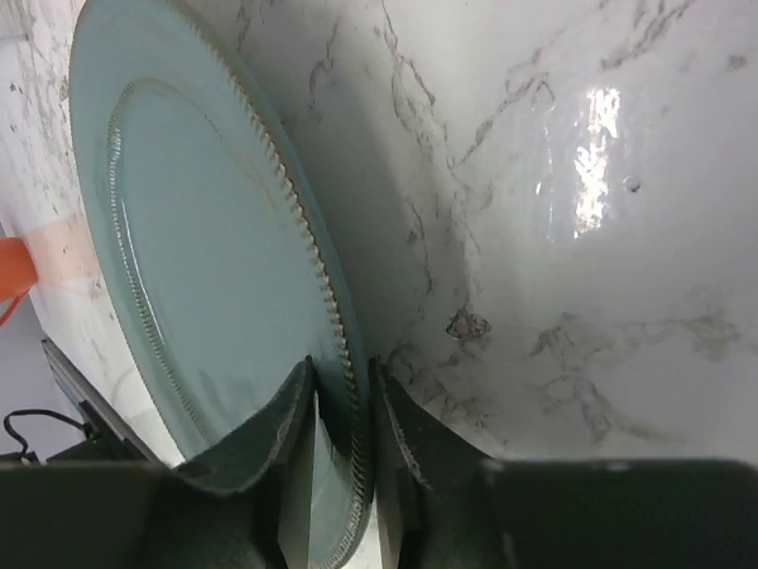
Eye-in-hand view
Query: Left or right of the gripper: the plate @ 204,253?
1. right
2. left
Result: 2. left
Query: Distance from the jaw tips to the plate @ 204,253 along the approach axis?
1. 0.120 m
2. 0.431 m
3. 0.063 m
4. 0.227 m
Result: 3. 0.063 m
